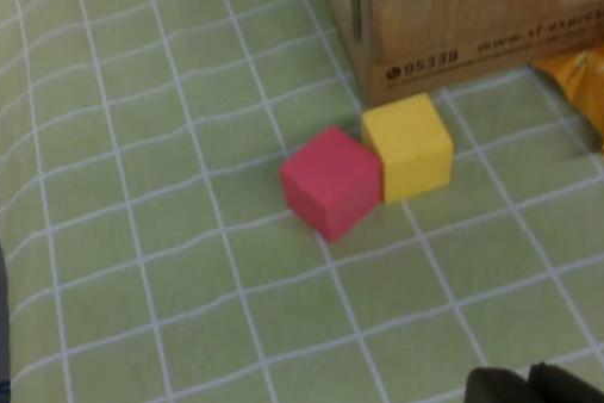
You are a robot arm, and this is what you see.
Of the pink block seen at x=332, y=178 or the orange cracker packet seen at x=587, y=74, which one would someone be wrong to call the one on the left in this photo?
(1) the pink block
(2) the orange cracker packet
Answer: 2
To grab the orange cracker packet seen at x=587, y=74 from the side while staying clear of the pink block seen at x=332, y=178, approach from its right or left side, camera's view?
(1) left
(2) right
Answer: 2
